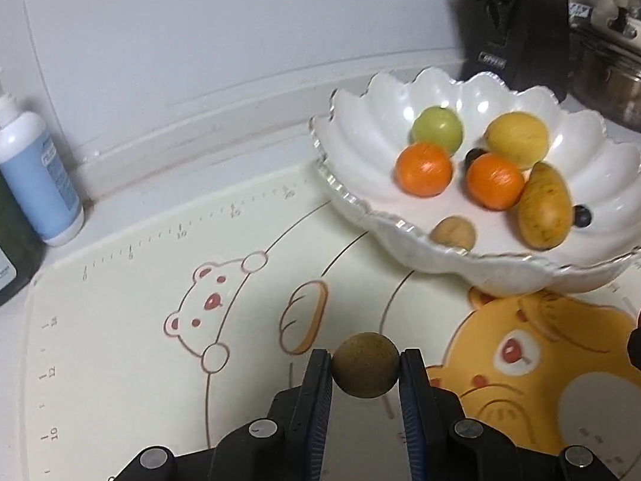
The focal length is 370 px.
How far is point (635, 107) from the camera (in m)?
0.422
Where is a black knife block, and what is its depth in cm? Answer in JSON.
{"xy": [529, 55], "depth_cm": 37.1}
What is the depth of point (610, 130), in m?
0.444
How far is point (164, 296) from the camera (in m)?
0.235
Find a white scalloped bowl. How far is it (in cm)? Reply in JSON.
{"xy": [363, 133], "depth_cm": 31.2}
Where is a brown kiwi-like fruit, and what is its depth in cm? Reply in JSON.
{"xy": [367, 358], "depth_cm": 11.3}
